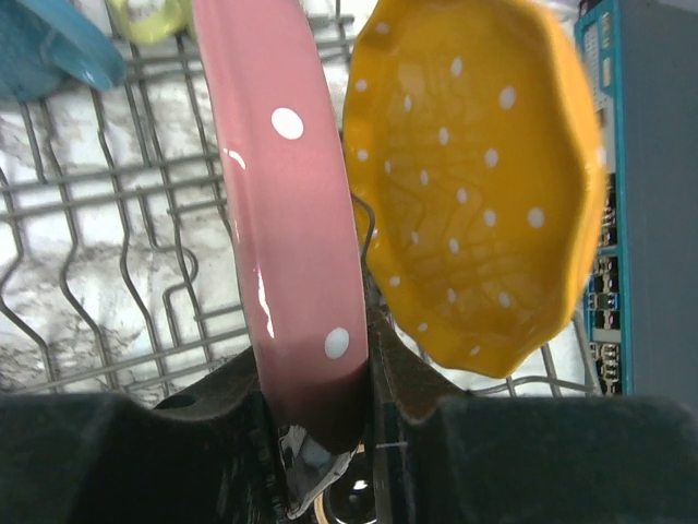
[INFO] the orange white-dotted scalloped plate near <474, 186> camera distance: 19.8 centimeters
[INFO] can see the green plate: no
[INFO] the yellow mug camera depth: 25.4 centimeters
